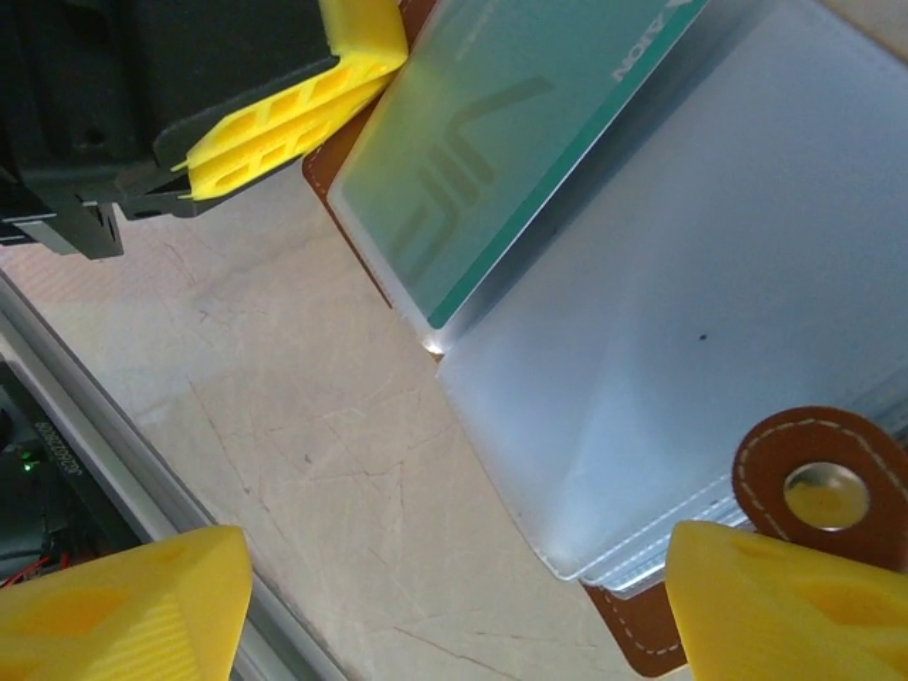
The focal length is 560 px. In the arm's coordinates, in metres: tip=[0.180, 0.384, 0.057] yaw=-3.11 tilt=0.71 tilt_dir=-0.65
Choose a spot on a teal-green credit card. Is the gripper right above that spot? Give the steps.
Teal-green credit card: at (497, 142)
Going straight down, the gripper lands at: (535, 503)
Error right in the image: about -0.008 m
Error up in the image: about 0.076 m
Image right, in the arm's axes = (cos(yaw), sin(yaw)) = (cos(-3.11), sin(-3.11)) = (-1.000, -0.032)
Image up, in the arm's axes = (-sin(yaw), cos(yaw)) = (0.032, -1.000)
Move = error right * image right + error up * image up = -0.008 * (-1.000, -0.032) + 0.076 * (0.032, -1.000) = (0.010, -0.076) m
Goal = tip + move = (0.180, 0.384) + (0.010, -0.076) = (0.190, 0.308) m
Distance to move = sqrt(0.010^2 + (-0.076)^2) = 0.077 m
Lined up (within 0.02 m)? 0.077 >= 0.02, so no
